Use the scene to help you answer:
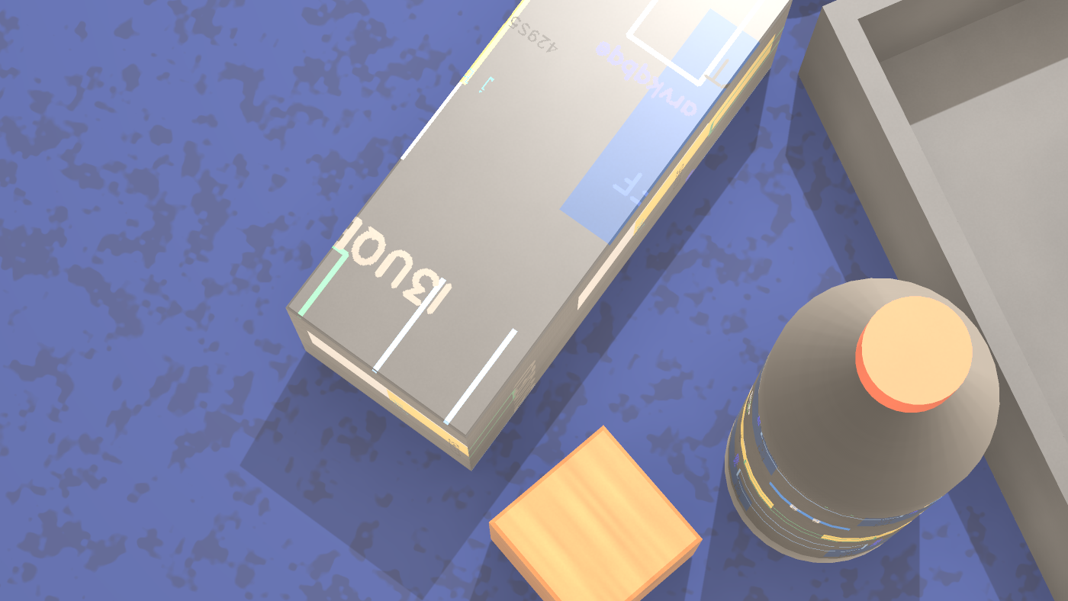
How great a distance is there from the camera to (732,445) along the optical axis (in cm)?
82.3

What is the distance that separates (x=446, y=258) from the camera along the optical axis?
79.5 cm

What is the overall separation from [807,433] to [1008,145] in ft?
0.748

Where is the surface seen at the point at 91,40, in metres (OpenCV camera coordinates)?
(-0.165, -0.097, 0.890)

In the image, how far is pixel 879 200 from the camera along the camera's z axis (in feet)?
2.790

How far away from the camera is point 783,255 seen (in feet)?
2.864

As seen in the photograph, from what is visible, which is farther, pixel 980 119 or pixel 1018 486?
pixel 980 119

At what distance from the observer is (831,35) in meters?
0.819

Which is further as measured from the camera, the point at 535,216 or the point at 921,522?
the point at 921,522

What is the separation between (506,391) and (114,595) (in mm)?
164

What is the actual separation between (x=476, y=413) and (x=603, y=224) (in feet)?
0.251

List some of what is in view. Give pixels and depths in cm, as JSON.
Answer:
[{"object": "bottle", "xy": [860, 419], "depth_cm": 67.6}]

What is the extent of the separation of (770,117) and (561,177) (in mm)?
118

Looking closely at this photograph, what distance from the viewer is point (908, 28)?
856 millimetres

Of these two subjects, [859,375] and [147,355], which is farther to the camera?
[147,355]

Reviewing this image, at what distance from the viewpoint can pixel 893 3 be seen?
0.815 metres

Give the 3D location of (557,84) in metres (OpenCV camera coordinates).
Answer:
(0.008, -0.073, 0.808)

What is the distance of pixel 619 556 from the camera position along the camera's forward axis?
0.798m
